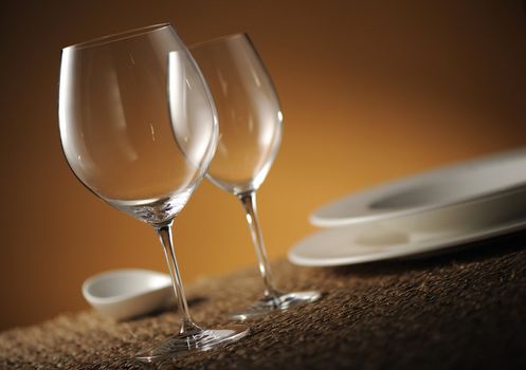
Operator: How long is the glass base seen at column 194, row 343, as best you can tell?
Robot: About 80 mm.
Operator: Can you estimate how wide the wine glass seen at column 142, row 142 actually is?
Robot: About 99 mm.
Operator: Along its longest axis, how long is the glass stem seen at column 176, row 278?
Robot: About 77 mm.
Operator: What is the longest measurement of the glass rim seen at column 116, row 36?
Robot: About 73 mm.
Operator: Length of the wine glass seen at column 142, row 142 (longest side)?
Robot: About 212 mm.
